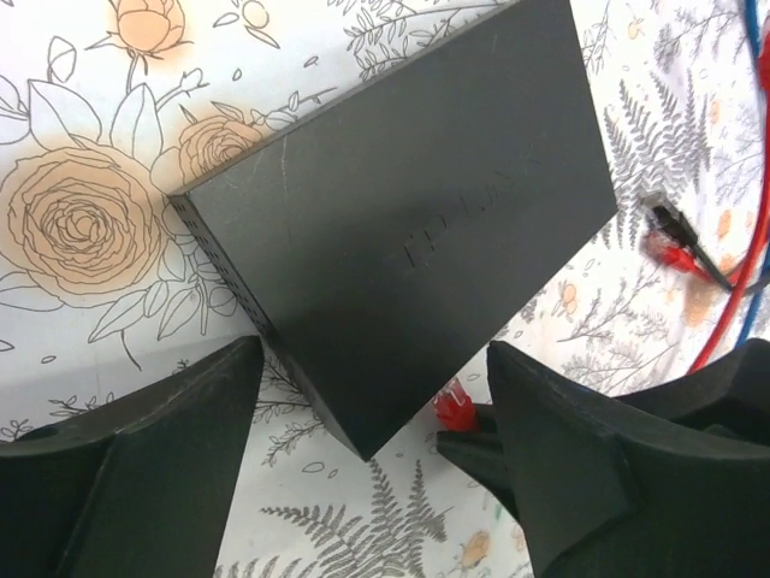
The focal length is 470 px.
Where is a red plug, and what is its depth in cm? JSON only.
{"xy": [452, 403], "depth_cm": 18.4}
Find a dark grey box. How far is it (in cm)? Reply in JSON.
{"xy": [397, 223], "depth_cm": 14.3}
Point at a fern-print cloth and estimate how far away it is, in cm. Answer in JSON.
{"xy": [129, 96], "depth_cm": 12.3}
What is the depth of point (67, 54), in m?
0.115
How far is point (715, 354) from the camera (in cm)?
35.4
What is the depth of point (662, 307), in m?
0.302
